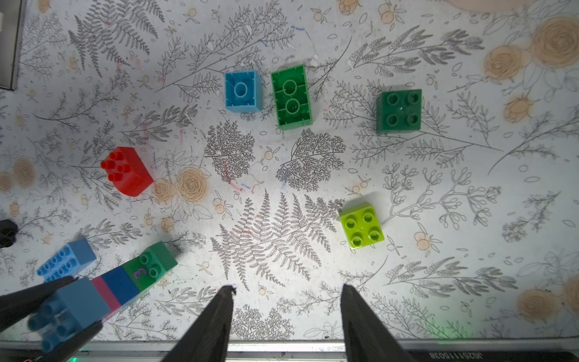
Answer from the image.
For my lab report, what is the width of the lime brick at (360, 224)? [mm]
roughly 31 millimeters

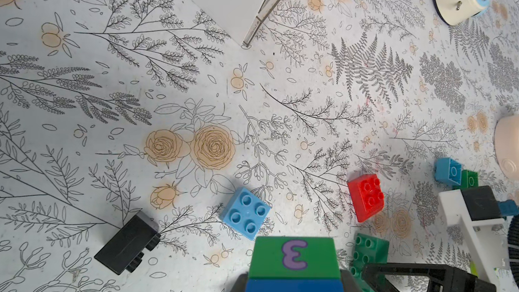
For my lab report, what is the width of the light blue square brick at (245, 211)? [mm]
roughly 35 millimeters

